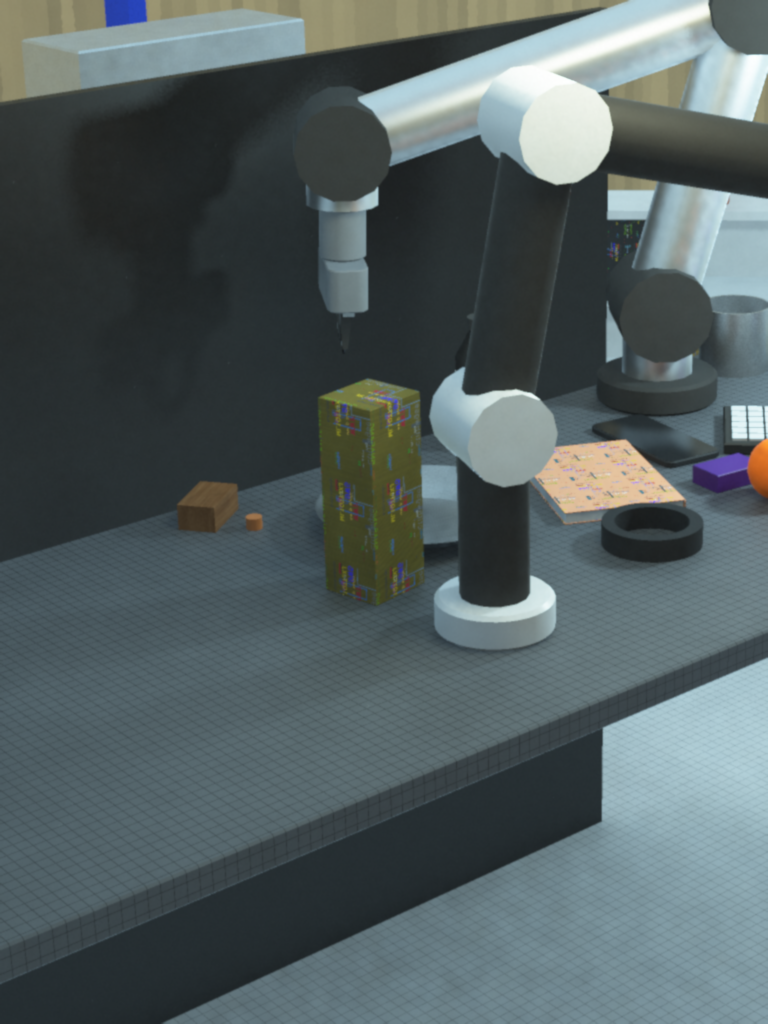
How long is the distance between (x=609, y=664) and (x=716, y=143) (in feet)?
1.528

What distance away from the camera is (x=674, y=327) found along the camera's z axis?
2.458 meters

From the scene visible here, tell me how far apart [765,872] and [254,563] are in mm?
1376

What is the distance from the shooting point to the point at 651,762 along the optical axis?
11.539ft

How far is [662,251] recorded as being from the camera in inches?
96.39

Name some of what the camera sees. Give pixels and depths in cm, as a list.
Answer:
- cap (254,522): 219.0 cm
- book (599,481): 226.0 cm

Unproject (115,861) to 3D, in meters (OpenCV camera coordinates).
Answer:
(-0.202, 0.263, 1.589)

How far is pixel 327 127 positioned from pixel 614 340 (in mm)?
1674

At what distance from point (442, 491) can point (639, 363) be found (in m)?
0.372

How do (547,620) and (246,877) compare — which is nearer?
(246,877)

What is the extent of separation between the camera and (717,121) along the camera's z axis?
6.025 feet

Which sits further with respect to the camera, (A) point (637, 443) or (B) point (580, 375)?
(B) point (580, 375)

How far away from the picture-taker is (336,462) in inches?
78.14

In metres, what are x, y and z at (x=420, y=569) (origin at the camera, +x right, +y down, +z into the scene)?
(0.035, 0.056, 2.046)

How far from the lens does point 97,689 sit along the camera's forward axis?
73.27 inches

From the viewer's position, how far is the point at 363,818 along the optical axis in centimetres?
167.5

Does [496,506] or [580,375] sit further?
[580,375]

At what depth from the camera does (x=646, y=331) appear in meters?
2.458
